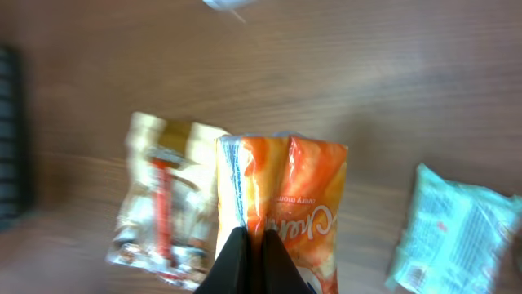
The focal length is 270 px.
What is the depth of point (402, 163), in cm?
26.2
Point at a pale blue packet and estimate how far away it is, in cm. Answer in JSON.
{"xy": [465, 217], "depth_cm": 23.6}
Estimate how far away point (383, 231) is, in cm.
27.4
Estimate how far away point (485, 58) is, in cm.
22.9
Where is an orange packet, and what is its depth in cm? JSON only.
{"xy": [281, 172], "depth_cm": 10.0}
